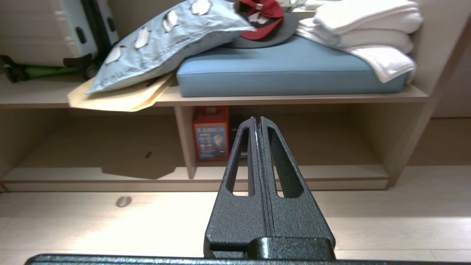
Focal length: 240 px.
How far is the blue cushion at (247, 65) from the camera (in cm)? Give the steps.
True span ~ 57.1 cm
Endpoints: (179, 67), (367, 64)
Span in pixels = sqrt((367 - 179)**2 + (67 - 64)**2) = 188 px
Distance = focal length * true span / span in pixels = 240 * 57.1 / 188 = 72.9 cm
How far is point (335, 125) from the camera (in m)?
1.20
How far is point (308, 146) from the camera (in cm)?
108.2
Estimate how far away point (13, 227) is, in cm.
88.2
